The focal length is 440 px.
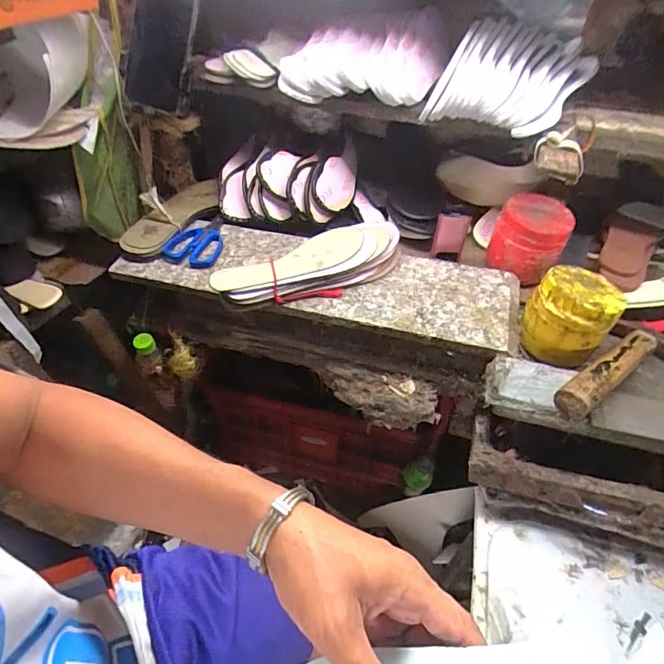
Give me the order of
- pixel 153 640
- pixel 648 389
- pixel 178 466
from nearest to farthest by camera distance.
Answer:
pixel 178 466
pixel 153 640
pixel 648 389

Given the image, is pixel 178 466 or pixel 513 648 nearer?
pixel 178 466

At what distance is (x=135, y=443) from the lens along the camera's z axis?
33.0cm

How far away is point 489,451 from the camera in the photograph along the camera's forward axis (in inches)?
21.61

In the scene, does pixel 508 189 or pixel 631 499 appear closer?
pixel 631 499

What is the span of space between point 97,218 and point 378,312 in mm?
516

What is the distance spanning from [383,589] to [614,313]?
412 millimetres

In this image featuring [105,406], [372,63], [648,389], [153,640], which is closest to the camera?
[105,406]

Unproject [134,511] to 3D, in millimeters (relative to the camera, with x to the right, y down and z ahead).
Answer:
(-148, 135, 334)

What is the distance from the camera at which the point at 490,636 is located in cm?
49.9

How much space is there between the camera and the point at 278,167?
2.244ft

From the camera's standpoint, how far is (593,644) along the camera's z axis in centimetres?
48.7

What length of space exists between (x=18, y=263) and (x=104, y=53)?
14.65 inches

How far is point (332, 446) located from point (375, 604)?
0.707 m

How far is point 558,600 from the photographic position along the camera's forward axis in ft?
1.697

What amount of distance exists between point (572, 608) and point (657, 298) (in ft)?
1.346

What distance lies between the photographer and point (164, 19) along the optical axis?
24.61 inches

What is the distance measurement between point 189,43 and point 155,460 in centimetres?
56.2

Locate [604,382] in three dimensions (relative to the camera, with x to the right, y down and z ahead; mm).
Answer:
(296, 54, 483)

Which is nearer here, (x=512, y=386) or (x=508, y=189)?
(x=512, y=386)

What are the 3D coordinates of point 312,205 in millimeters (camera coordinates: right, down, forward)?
(-31, -194, 686)

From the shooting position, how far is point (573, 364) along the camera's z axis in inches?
22.01

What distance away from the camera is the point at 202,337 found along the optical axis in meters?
0.700
